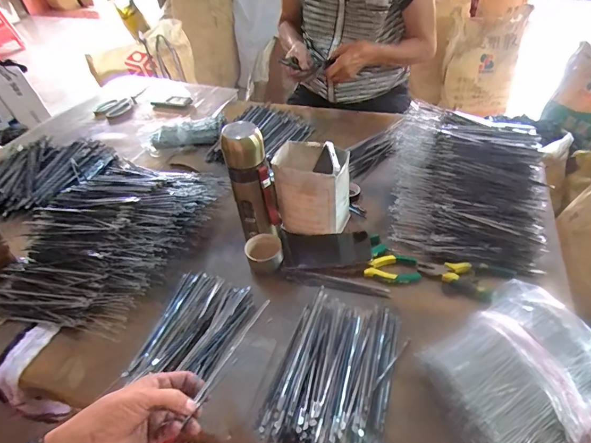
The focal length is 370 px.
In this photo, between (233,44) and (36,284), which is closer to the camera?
(36,284)

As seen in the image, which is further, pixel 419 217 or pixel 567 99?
pixel 567 99

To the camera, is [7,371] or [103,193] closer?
[7,371]

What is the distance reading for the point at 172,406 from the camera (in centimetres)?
39.1

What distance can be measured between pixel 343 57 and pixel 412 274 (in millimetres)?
624

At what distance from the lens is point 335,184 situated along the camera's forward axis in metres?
0.60

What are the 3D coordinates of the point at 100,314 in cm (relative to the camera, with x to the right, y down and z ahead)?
(-29.8, 14.4, 59.5)

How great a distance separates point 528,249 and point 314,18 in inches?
34.23

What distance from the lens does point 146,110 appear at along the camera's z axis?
41.13 inches

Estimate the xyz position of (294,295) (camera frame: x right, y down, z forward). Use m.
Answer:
(0.001, 0.122, 0.605)

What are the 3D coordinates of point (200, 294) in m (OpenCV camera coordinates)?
(-0.154, 0.119, 0.615)

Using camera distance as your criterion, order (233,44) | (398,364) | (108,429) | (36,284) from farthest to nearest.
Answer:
(233,44)
(36,284)
(398,364)
(108,429)

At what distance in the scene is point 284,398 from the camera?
45.8 centimetres

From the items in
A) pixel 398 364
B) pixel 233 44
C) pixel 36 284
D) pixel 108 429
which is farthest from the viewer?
pixel 233 44

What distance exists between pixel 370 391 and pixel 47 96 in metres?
2.67

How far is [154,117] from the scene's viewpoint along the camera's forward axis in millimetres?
1059

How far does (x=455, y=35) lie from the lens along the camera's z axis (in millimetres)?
1873

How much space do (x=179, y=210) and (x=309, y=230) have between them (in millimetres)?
233

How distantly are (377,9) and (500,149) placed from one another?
0.60 metres

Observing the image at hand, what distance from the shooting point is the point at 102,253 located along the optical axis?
1.998 ft

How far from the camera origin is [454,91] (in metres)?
1.97

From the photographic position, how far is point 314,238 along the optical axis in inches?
27.05

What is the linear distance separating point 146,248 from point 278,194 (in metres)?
0.23
